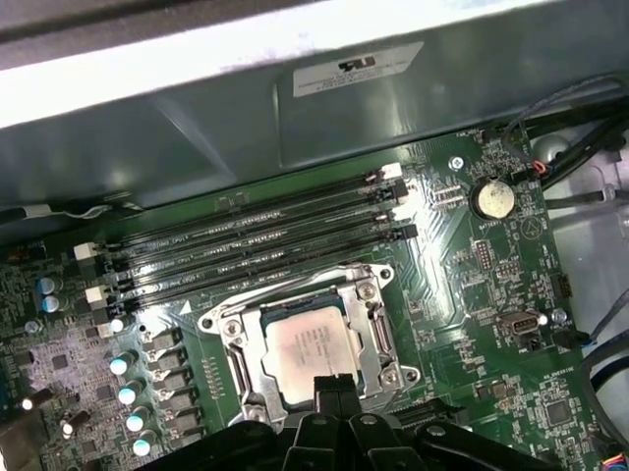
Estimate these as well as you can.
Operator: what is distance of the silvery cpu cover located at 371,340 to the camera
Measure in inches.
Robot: Somewhere near 7.7 inches.
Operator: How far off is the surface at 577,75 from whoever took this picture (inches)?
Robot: 6.2 inches, roughly.
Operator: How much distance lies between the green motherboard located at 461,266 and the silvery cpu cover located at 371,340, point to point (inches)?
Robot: 2.5 inches or so.
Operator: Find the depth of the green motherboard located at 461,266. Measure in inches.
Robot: Approximately 8.1 inches.
